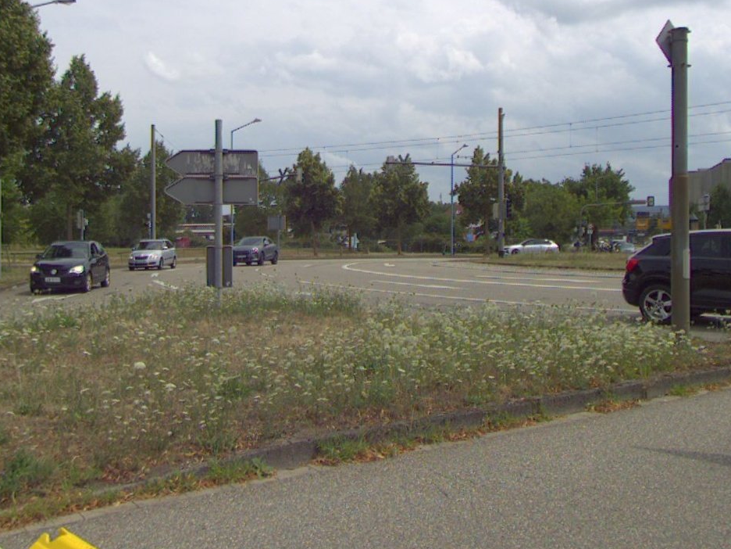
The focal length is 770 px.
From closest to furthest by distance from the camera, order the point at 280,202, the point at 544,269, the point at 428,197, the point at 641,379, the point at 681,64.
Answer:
the point at 641,379
the point at 681,64
the point at 544,269
the point at 280,202
the point at 428,197

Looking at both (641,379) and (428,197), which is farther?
(428,197)

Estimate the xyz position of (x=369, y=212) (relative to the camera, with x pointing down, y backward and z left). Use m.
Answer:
(-5.64, -72.61, -0.26)

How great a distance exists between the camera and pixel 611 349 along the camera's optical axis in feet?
25.6

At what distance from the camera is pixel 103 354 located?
8.16 metres

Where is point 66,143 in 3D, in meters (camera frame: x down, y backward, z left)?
(-7.32, -43.03, 17.49)

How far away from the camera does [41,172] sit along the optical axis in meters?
38.1

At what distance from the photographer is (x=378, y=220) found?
7309 centimetres

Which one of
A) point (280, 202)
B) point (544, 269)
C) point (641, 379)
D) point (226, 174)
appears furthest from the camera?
point (280, 202)

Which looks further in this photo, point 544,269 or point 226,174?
point 544,269

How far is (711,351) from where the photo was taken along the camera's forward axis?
27.9ft

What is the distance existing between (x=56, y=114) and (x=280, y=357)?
37372mm

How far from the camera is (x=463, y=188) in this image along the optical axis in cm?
7745

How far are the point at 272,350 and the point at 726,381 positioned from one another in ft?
14.9

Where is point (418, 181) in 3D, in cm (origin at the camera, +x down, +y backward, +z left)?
(-832, -7219, -476)

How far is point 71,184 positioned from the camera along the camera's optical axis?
38.9 metres

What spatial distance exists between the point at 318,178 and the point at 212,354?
58.9 m

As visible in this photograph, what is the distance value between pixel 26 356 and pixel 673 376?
6.46m

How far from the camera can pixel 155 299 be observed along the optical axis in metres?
13.5

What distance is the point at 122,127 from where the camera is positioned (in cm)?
4309

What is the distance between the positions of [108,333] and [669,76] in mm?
7567

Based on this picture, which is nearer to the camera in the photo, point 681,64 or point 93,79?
point 681,64

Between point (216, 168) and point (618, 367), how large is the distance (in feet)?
28.3
